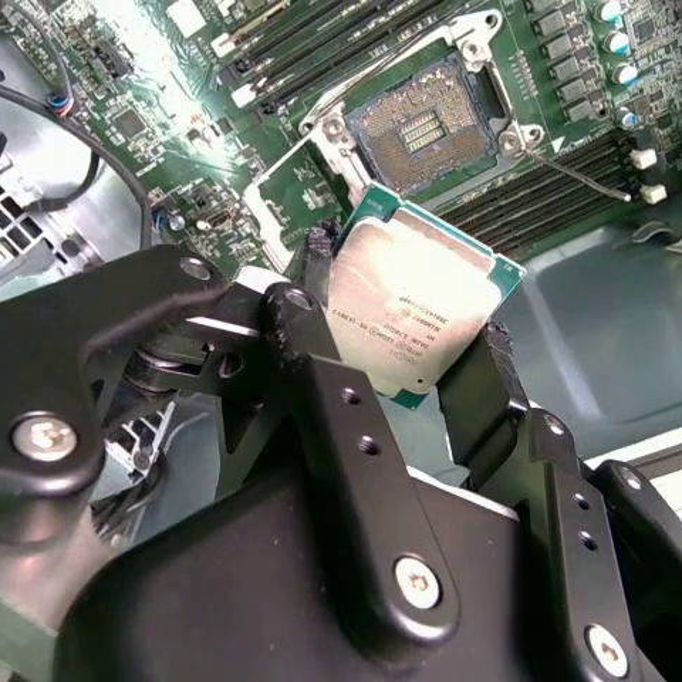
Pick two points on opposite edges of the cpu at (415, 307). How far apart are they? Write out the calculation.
Actual size ≈ 4.2 cm
Edges: (332, 259), (472, 341)
Size in pixels = √((472 − 332)² + (341 − 259)²) = 162 px
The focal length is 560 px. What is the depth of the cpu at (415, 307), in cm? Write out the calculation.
Depth = focal length × actual size / size in pixels = 560 × 4.2 / 162 = 14.5 cm
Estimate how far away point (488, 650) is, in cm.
6.8
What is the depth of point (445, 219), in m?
0.294
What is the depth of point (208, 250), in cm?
31.0
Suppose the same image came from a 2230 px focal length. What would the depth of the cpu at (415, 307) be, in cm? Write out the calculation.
Depth = focal length × actual size / size in pixels = 2230 × 4.2 / 162 = 57.8 cm
